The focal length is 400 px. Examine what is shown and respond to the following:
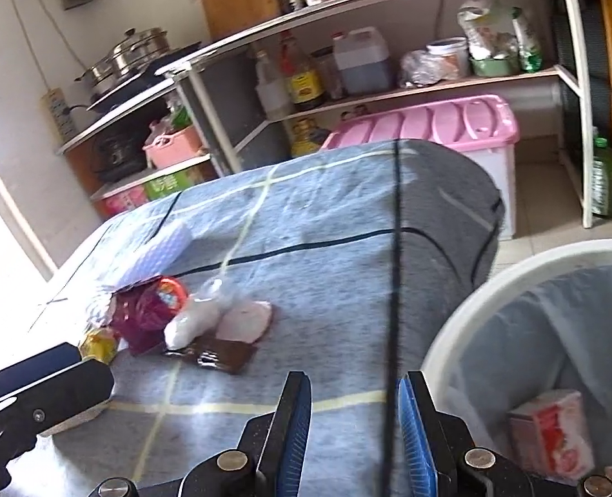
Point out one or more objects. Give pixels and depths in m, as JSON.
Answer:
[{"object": "bin", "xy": [483, 305], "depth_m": 0.215}, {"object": "red-and-white carton", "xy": [551, 434], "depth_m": 0.223}, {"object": "green bottle", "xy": [603, 182], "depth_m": 0.838}]

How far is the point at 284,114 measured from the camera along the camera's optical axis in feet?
4.371

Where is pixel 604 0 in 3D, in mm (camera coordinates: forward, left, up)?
(637, -713, 662)

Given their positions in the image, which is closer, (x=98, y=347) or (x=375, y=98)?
(x=98, y=347)

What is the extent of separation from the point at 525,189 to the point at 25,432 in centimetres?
133.4

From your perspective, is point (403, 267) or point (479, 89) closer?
point (403, 267)

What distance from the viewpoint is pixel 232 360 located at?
250 millimetres

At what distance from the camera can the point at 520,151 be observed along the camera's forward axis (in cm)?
122.1

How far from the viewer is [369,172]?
41.1cm

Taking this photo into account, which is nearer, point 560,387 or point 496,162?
point 560,387

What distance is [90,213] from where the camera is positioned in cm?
148.1

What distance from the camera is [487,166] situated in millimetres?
859

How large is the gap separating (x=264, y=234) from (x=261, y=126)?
1.043 metres

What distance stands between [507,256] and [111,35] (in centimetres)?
181.2

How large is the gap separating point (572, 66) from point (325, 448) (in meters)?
1.196

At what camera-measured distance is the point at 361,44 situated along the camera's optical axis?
1.106 m

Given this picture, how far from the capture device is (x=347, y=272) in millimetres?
284

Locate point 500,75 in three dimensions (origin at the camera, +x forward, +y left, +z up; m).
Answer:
(0.991, -0.551, 0.528)
